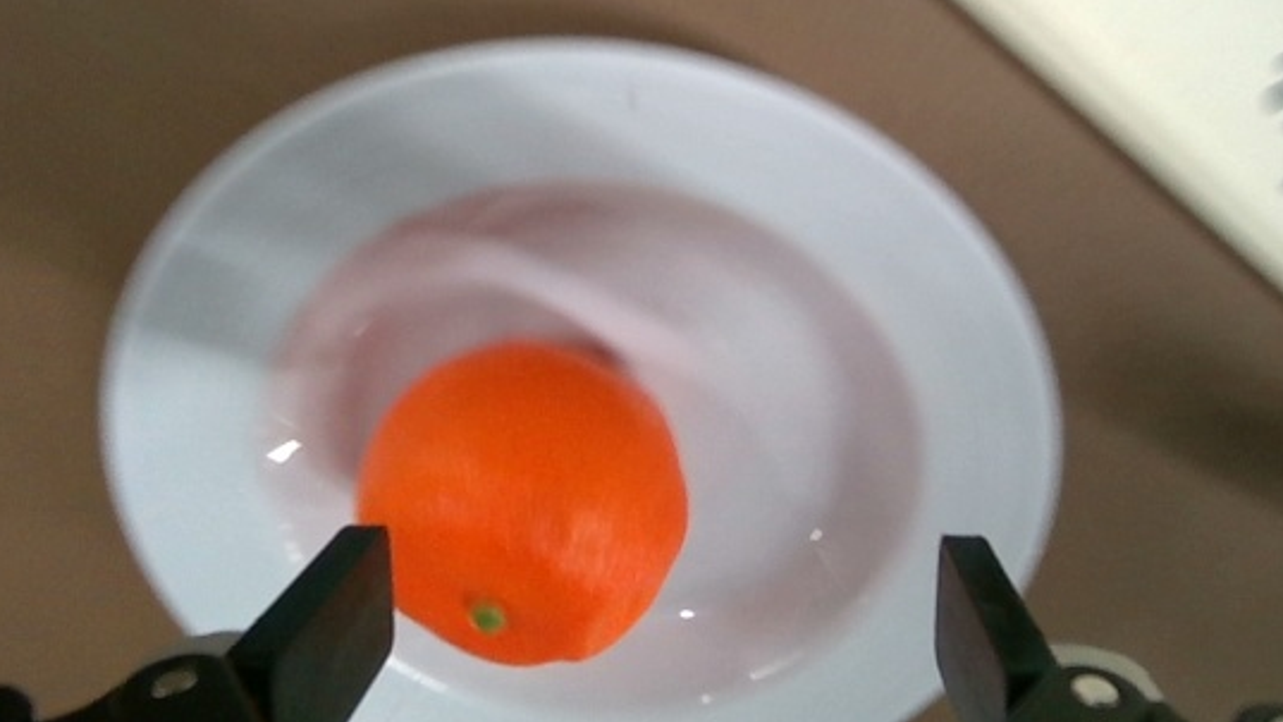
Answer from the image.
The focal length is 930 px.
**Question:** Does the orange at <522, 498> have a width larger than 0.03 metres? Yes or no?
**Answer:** Yes.

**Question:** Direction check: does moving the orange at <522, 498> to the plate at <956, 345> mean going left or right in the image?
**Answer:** Right.

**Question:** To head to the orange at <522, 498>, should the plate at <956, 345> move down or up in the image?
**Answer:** Down.

